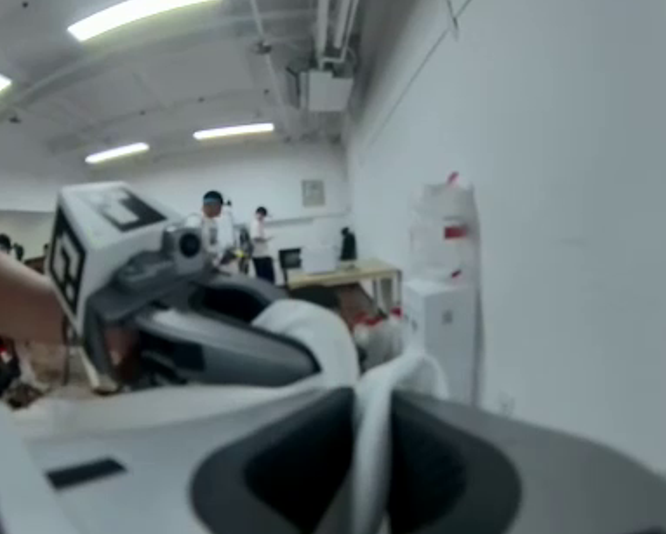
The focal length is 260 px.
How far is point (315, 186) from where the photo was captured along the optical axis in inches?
203.24

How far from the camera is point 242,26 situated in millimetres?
2133

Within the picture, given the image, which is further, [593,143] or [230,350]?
[593,143]

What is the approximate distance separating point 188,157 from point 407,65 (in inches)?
188.47

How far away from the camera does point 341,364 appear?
0.434ft

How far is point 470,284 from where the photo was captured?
114.3 cm

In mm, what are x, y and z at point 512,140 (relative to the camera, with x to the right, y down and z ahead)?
(651, -471, 771)

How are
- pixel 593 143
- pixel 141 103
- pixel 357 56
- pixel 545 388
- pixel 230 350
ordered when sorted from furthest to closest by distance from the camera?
pixel 141 103, pixel 357 56, pixel 545 388, pixel 593 143, pixel 230 350

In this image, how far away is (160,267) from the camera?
15.2 cm

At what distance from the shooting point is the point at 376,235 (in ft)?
10.447

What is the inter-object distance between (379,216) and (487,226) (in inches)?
76.38

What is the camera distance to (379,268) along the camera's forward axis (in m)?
2.432

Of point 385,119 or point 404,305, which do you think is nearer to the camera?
point 404,305

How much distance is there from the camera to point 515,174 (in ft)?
2.595

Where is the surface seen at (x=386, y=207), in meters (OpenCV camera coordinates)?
(0.549, -0.610, 2.602)

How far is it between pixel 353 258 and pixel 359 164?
191.6 cm

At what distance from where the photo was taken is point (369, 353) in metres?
1.770

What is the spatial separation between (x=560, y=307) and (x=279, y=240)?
5028mm

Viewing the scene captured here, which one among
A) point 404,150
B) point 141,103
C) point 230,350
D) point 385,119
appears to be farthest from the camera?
point 141,103

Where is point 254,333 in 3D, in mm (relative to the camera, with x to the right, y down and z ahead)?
(-40, 34, 131)

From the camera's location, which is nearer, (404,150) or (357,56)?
(404,150)

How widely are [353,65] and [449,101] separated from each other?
197.1cm

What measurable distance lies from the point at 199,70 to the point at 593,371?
4516 mm
